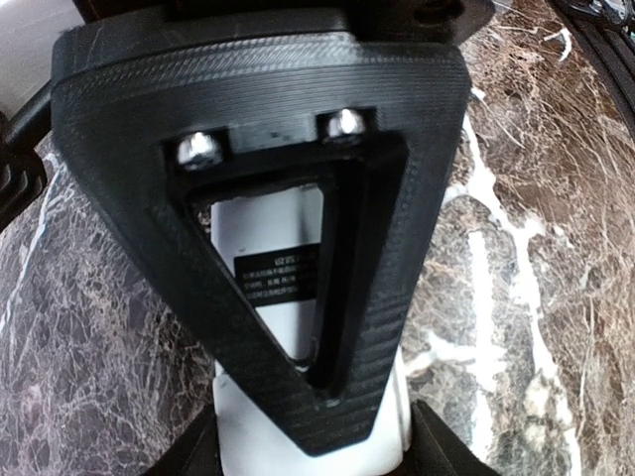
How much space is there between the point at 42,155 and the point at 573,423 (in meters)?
0.306

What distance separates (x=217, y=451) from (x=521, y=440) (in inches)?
3.86

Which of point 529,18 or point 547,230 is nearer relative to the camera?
point 547,230

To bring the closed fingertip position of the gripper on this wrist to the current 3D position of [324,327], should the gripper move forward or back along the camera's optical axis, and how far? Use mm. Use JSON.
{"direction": "back", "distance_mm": 17}

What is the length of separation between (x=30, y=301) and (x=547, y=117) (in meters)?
0.275

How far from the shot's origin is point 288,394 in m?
0.061

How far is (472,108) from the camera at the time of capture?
142 mm

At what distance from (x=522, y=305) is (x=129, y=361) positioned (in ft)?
0.484

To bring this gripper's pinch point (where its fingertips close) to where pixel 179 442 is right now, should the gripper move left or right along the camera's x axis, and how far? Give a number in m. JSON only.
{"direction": "left", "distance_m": 0.034}

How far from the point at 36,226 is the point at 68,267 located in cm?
4.4

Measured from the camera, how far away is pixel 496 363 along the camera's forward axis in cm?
9.8

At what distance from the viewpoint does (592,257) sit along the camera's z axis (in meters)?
0.107

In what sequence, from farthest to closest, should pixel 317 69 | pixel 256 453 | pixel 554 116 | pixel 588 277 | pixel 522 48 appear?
pixel 522 48 > pixel 554 116 > pixel 588 277 > pixel 256 453 > pixel 317 69

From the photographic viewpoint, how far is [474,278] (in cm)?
11.1

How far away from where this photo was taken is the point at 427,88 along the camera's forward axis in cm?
5.0

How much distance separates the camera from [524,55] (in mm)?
157

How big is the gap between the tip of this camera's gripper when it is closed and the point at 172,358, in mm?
57

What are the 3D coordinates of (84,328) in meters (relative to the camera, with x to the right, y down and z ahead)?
(-0.095, 0.038, 0.119)

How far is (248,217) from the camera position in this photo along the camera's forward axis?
101mm

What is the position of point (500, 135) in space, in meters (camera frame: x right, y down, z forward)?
(0.088, -0.048, 0.134)

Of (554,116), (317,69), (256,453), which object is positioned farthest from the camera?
(554,116)

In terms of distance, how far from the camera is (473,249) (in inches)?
4.54

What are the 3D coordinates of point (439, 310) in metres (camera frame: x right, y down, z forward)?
(0.044, 0.024, 0.108)

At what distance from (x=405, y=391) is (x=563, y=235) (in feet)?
0.303

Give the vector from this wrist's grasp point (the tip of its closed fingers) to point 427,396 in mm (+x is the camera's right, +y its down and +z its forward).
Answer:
(36, -3, 5)

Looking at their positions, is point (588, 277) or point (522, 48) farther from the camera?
point (522, 48)
